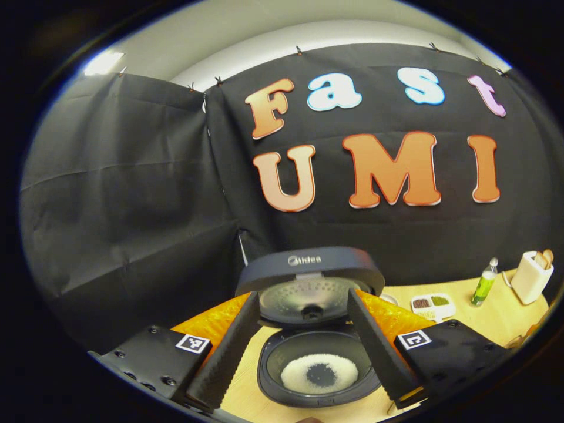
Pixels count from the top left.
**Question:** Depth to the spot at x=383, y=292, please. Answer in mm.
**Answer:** ~599 millimeters.

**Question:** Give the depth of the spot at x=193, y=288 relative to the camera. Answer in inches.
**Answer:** ~29 inches.

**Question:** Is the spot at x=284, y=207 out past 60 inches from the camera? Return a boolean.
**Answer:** False

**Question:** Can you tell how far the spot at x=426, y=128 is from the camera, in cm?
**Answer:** ~47 centimeters.

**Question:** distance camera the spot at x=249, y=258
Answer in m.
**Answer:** ~1.11 meters.

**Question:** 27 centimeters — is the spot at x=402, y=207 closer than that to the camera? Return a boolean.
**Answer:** False

